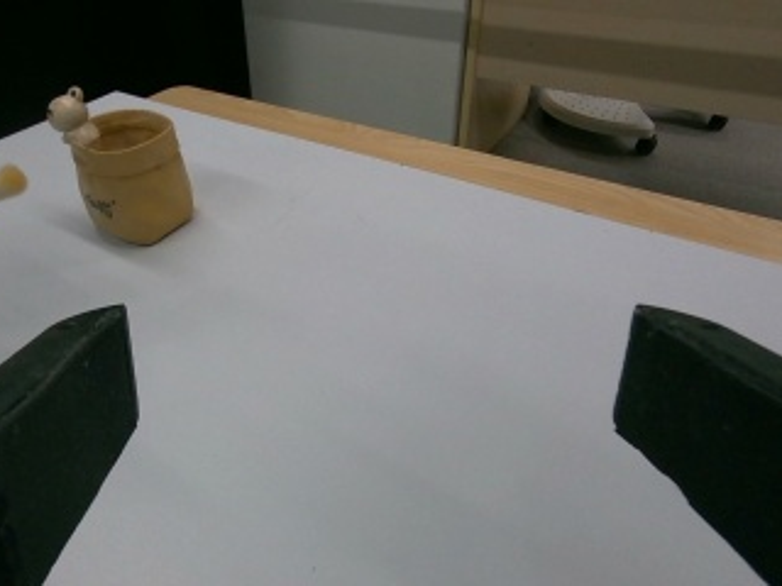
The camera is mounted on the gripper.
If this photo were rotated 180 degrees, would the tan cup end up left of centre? no
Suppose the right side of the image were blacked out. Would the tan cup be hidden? no
